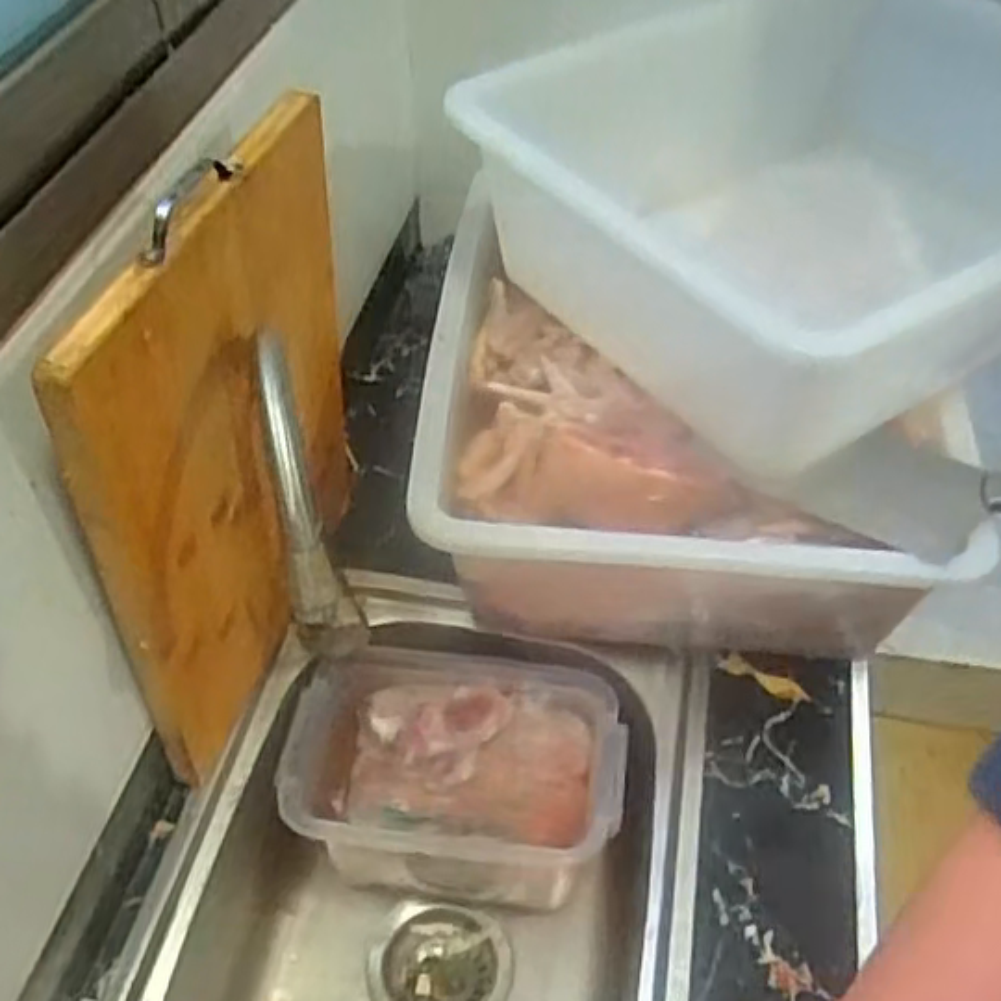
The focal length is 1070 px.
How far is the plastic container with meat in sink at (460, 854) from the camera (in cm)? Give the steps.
Edges: (275, 777), (625, 777)
Actual size: about 26.3 cm
Apparent size = 625 - 275 = 350 px
Distance from the camera = focal length * actual size / apparent size = 1070 * 26.3 / 350 = 80.4 cm
